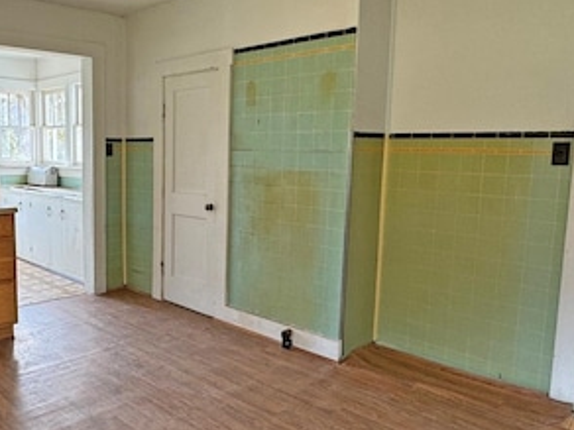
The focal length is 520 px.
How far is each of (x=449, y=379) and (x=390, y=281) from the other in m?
0.68

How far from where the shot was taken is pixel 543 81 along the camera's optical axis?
3079mm

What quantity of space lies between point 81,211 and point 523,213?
3.50m

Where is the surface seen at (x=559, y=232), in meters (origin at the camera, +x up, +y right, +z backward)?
(-0.09, 1.33, -3.07)

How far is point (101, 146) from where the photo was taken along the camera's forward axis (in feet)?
14.4

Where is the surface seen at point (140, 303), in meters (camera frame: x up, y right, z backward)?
(-0.76, -1.27, -4.30)

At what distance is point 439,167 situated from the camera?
3.42m

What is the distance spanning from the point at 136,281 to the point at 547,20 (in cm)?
353

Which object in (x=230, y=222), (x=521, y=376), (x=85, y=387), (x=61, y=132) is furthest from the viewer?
(x=61, y=132)

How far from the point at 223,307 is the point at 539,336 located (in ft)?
6.51

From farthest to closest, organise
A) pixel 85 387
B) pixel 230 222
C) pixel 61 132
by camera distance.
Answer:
1. pixel 61 132
2. pixel 230 222
3. pixel 85 387

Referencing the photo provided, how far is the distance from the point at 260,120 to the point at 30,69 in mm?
3797

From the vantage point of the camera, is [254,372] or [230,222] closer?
[254,372]

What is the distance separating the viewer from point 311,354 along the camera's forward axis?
3494 millimetres

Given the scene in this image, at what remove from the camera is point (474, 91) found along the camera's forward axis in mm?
3272

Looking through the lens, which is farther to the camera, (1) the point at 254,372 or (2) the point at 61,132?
(2) the point at 61,132

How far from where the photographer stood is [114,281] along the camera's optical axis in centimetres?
466

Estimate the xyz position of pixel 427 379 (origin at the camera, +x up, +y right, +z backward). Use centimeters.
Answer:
(-94, 74, -325)

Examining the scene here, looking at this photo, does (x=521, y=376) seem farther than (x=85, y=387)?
Yes

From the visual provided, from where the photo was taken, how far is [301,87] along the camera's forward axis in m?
3.47

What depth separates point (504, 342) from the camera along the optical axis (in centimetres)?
327

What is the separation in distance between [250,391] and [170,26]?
2917 mm

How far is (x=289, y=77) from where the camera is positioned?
352 centimetres
